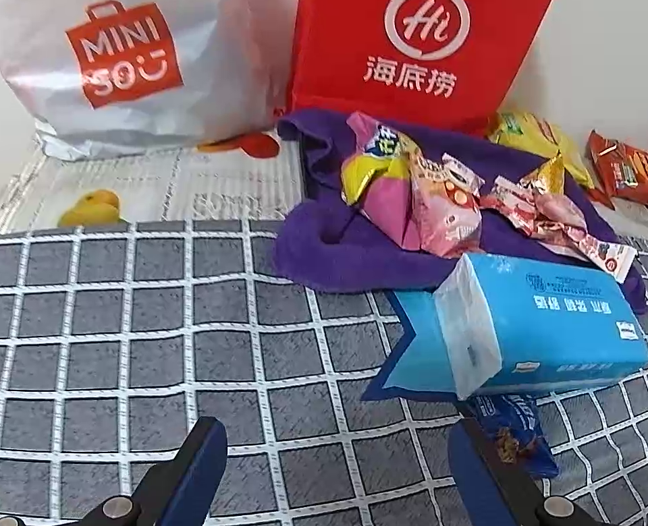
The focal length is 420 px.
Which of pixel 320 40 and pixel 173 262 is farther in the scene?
pixel 320 40

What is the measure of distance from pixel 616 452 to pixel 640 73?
615mm

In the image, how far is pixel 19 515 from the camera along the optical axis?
0.476ft

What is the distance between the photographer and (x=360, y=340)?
266 millimetres

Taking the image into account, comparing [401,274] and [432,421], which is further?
[401,274]

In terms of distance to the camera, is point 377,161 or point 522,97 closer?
point 377,161

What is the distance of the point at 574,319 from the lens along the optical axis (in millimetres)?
240

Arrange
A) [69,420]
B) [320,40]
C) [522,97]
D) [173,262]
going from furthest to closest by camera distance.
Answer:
[522,97] > [320,40] > [173,262] > [69,420]

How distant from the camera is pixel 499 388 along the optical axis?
236 mm

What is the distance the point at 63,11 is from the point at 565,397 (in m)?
0.501

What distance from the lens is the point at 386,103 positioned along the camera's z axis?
1.354 ft

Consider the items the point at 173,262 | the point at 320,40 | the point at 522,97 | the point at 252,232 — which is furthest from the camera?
the point at 522,97

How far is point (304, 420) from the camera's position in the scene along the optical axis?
22.4 centimetres

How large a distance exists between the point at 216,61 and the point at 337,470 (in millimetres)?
326

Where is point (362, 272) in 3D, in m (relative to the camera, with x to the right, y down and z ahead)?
(0.026, 0.006, 0.274)

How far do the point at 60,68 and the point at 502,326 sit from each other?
0.403 meters

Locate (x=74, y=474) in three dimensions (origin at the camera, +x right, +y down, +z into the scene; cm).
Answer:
(-13.8, 10.9, 17.3)

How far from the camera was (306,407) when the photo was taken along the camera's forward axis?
23.0 centimetres

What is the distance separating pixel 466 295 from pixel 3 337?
313 millimetres

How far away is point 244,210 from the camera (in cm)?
33.9

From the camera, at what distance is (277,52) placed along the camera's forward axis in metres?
0.450

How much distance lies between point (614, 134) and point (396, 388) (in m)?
0.657

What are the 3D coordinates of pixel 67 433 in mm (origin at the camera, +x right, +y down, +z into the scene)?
(-148, 91, 188)
